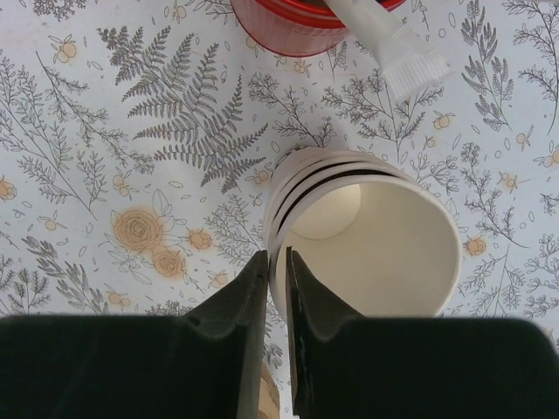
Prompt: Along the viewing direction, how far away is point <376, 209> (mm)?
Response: 229 millimetres

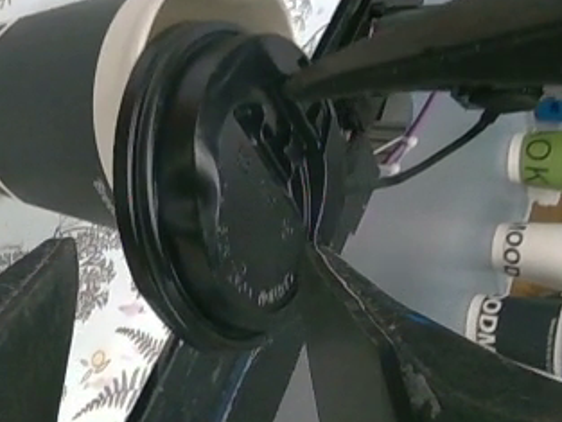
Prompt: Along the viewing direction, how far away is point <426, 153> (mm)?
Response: 662 millimetres

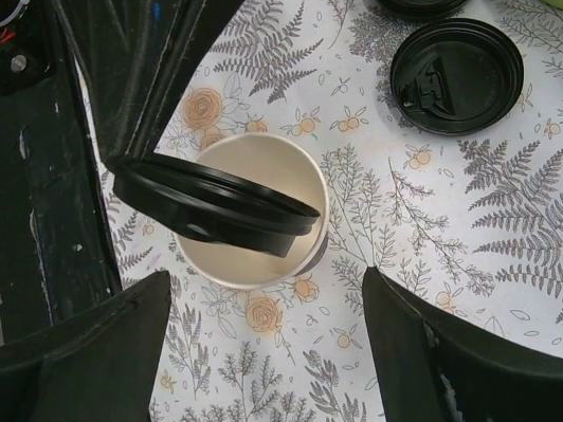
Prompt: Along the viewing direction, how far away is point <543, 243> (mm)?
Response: 286 millimetres

